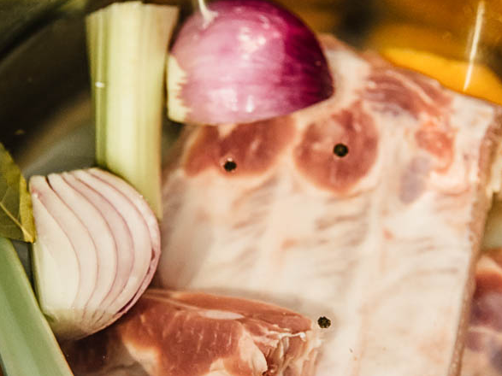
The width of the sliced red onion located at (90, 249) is 1.8 inches.
